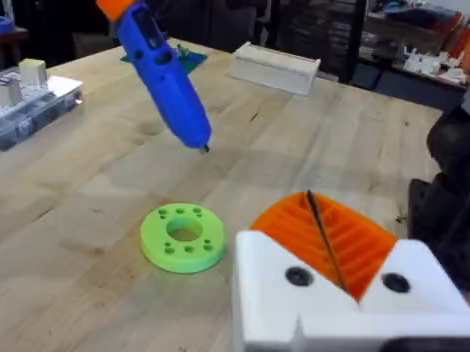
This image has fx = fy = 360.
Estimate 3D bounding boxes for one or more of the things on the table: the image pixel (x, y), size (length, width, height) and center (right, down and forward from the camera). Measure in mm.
1. green ring: [163, 251], [83, 82, 22], [-54, 66, 374] mm

